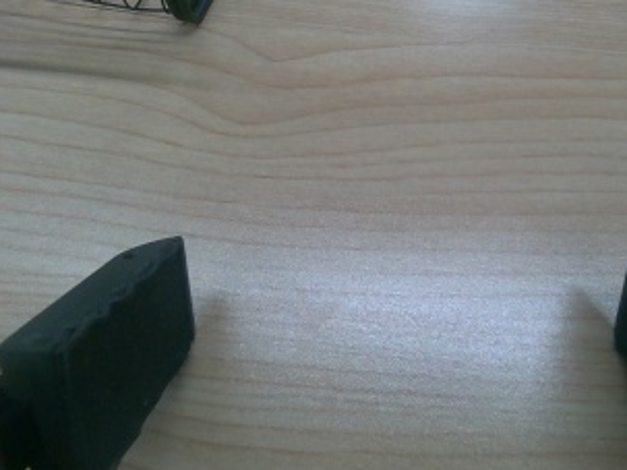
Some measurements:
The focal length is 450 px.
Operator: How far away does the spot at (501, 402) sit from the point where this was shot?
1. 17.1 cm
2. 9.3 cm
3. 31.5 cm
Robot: 2
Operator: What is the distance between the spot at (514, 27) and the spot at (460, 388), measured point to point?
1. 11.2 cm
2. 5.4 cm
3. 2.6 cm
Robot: 1
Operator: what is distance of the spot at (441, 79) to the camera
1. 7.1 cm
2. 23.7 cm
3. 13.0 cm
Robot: 3
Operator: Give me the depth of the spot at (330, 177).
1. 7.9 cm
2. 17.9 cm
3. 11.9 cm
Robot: 3
